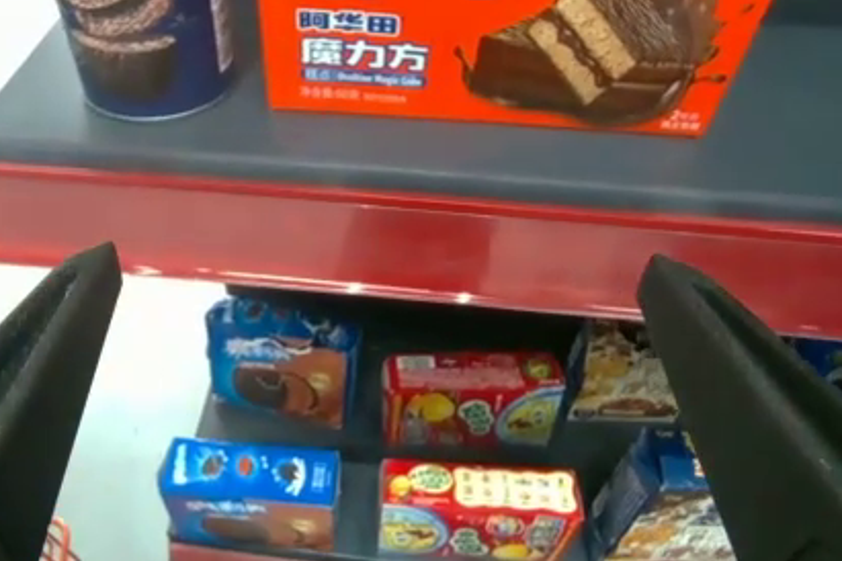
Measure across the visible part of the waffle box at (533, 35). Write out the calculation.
Actual size ≈ 16.7 cm
Endpoints: (263, 35), (752, 35)
Size in pixels = 752 - 263 = 489 px
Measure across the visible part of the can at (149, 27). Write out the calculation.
Actual size ≈ 6.1 cm
Endpoints: (66, 27), (230, 27)
Size in pixels = 230 - 66 = 164 px
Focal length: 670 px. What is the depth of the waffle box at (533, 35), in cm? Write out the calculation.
Depth = focal length · actual size / size in pixels = 670 · 16.7 / 489 = 22.9 cm
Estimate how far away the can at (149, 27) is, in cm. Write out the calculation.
Depth = focal length · actual size / size in pixels = 670 · 6.1 / 164 = 24.9 cm
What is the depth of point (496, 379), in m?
0.575
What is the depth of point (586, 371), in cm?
59.0
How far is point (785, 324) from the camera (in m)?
0.243
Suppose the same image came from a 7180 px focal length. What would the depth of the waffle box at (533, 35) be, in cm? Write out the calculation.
Depth = focal length · actual size / size in pixels = 7180 · 16.7 / 489 = 245.2 cm
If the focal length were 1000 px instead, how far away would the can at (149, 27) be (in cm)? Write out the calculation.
Depth = focal length · actual size / size in pixels = 1000 · 6.1 / 164 = 37.2 cm
